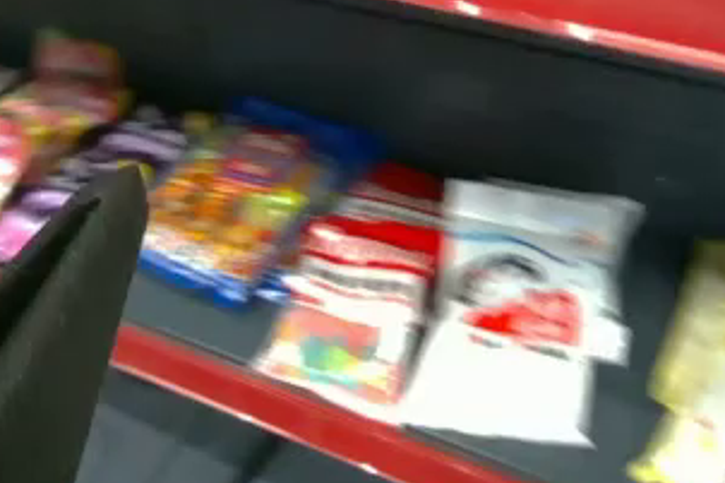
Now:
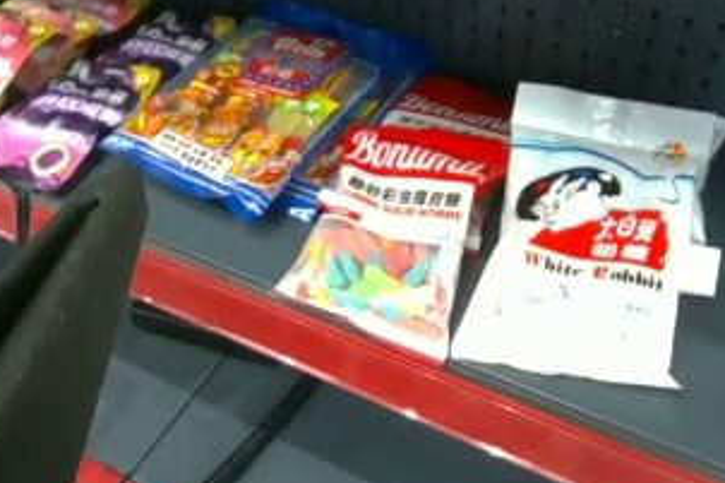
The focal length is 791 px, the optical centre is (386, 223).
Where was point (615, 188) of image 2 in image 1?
[538, 273]
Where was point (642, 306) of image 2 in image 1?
[558, 375]
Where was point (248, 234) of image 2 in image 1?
[227, 318]
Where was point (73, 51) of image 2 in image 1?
[64, 147]
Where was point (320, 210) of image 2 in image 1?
[288, 294]
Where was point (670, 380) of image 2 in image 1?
[586, 440]
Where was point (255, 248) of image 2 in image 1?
[233, 330]
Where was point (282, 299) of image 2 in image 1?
[256, 374]
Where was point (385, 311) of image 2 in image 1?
[345, 383]
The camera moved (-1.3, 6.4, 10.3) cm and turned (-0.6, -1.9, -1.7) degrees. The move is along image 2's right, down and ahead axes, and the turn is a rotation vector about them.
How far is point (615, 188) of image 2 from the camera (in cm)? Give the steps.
Same point in image 1: (538, 273)
Lens distortion: small
Without the rotation = (538, 273) rotated by (0.6, 1.9, 1.7) degrees = (564, 270)
Disparity in y = 270 - 188 = 82 px
Pixels from centre = 270 - 223 = 47 px
Depth = (focal length × move down - pixels from centre × move ahead) / disparity = (791 × 6.4 - 47 × 10.3) / 82 = (5062.4 - 484.1) / 82 = 4578.3 / 82 = 55.8 cm
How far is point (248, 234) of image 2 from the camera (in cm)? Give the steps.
Same point in image 1: (227, 318)
Lens distortion: small
Without the rotation = (227, 318) rotated by (0.6, 1.9, 1.7) degrees = (252, 305)
Disparity in y = 305 - 234 = 71 px
Pixels from centre = 305 - 223 = 82 px
Depth = (focal length × move down - pixels from centre × move ahead) / disparity = (791 × 6.4 - 82 × 10.3) / 71 = (5062.4 - 844.6) / 71 = 4217.8 / 71 = 59.4 cm
